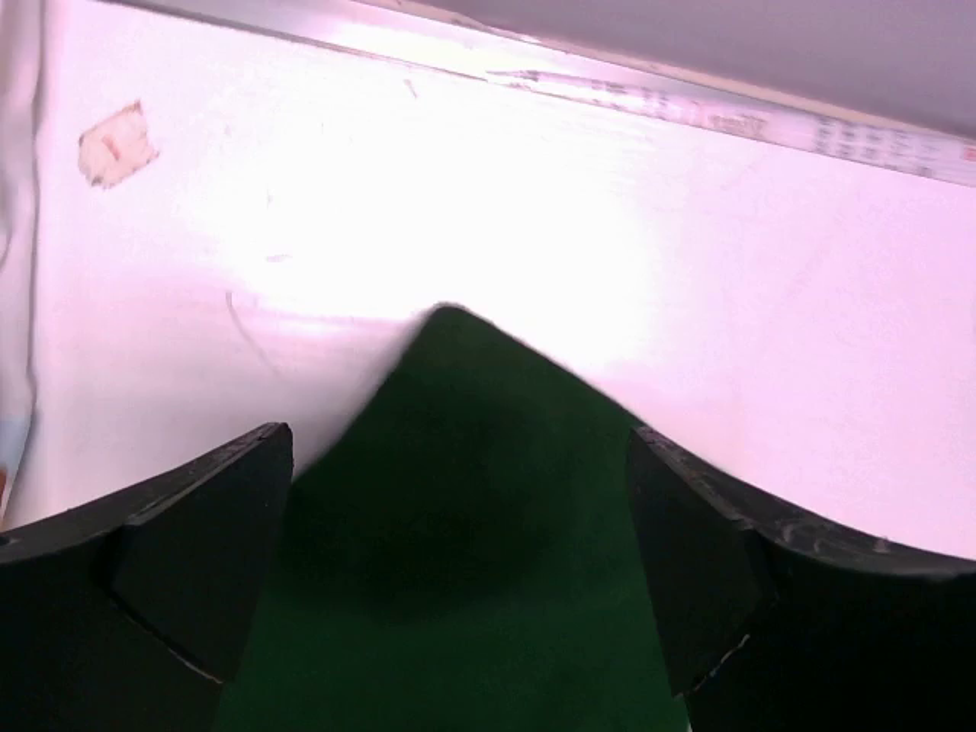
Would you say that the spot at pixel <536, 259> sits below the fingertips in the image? no
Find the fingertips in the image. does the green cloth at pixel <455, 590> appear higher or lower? lower
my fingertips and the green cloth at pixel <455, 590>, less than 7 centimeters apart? no
